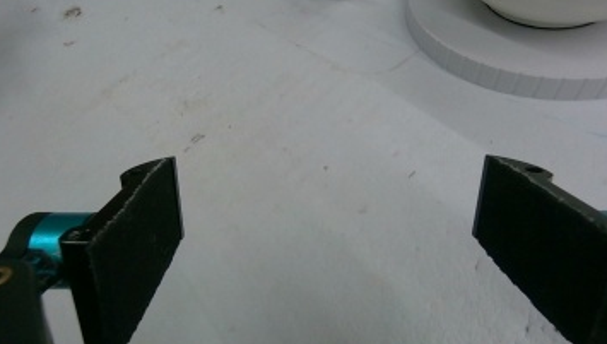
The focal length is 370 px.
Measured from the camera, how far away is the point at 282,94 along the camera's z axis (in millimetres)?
236

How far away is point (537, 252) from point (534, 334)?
82 millimetres

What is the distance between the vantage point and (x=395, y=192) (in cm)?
18.5

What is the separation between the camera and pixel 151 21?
31.2 centimetres

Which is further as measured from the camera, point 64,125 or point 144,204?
point 64,125

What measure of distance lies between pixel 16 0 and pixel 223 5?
255mm

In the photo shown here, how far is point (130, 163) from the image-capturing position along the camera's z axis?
219 millimetres

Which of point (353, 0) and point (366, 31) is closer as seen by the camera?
point (366, 31)

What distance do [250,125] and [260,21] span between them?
0.361 ft

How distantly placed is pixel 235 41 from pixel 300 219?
161 millimetres

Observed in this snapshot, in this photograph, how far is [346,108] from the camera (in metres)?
0.22

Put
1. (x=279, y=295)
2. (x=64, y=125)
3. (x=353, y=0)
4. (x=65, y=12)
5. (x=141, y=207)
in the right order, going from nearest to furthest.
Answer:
(x=141, y=207) → (x=279, y=295) → (x=64, y=125) → (x=353, y=0) → (x=65, y=12)

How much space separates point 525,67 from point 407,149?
8.0 cm

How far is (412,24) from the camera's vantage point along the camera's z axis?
0.807 ft

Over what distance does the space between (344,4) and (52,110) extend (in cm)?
23.2

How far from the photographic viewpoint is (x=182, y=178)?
0.683 ft

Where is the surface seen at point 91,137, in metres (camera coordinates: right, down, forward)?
(-0.140, -0.022, 0.238)

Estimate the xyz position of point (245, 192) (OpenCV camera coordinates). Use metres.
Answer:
(-0.031, 0.011, 0.197)

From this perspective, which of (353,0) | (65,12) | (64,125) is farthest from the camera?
(65,12)

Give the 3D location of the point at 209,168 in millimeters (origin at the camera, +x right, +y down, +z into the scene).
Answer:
(-54, -2, 210)

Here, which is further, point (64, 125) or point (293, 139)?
point (64, 125)

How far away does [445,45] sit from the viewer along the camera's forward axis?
0.22 meters

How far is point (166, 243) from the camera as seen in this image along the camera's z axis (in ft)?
0.30
